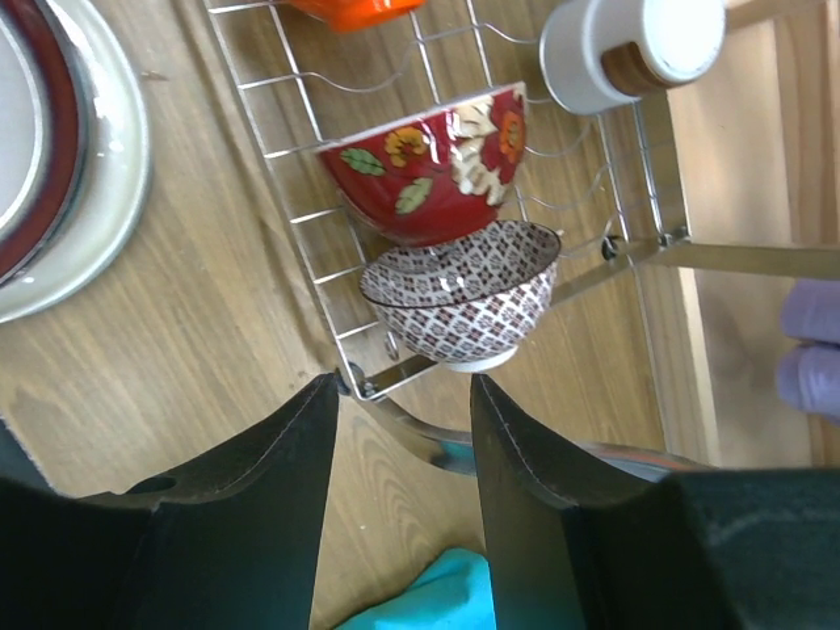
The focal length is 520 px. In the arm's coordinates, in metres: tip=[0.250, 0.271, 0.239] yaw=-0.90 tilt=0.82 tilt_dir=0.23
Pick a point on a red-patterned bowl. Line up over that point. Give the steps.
Red-patterned bowl: pixel (427, 177)
Where the gripper would land: (277, 304)
Gap right in the picture ≈ 0.047 m
Gap up in the picture ≈ 0.070 m
Picture right, in the arm's axes = (cos(yaw), sin(yaw)) = (cos(-0.90), sin(-0.90)) = (0.622, -0.783)
Picture up, in the arm's axes = (-sin(yaw), cos(yaw)) = (0.783, 0.622)
Move = gap right * picture right + gap up * picture up = 0.047 * (0.622, -0.783) + 0.070 * (0.783, 0.622) = (0.084, 0.007) m
New position = tip + move = (0.250, 0.271) + (0.084, 0.007) = (0.334, 0.278) m
Length of the move = sqrt(0.084^2 + 0.007^2) = 0.084 m
Lined up already (within 0.02 m)? 0.084 >= 0.02, so no
